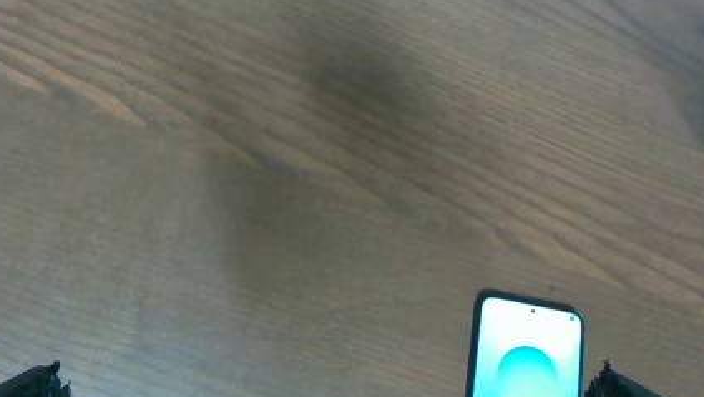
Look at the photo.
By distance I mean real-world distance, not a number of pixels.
| line length point column 535, row 341 to point column 527, row 236 | 7.1 centimeters |
| depth at point column 294, row 32 | 37.2 centimeters |
| point column 626, row 359 depth from viewpoint | 37.1 centimeters |
| point column 176, row 240 camera distance | 31.7 centimeters |
